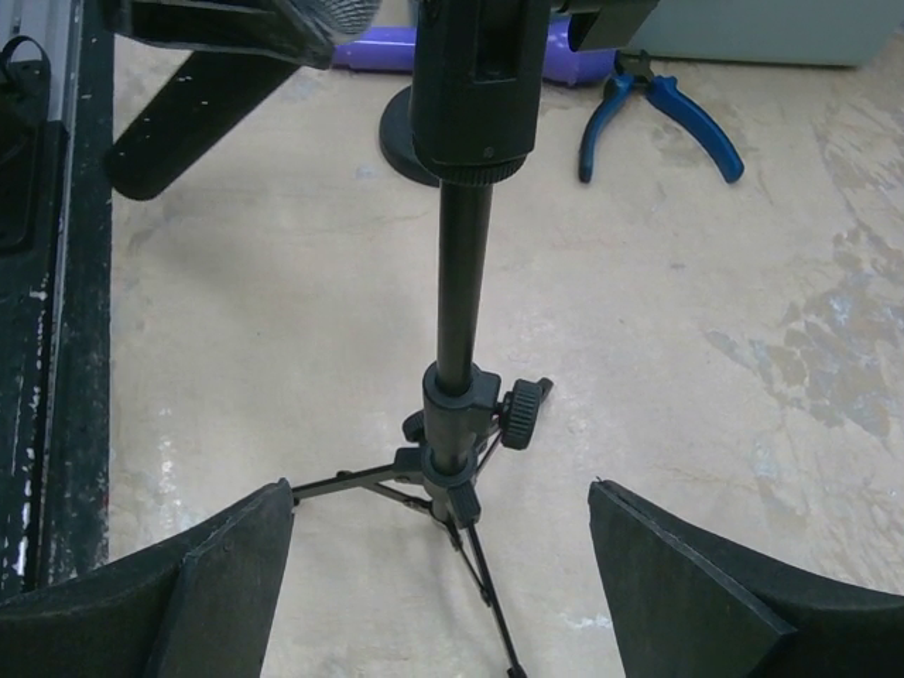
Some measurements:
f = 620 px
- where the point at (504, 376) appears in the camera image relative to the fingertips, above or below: above
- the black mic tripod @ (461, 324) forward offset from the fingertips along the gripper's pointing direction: 0.03 m
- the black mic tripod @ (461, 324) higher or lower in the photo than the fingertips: higher
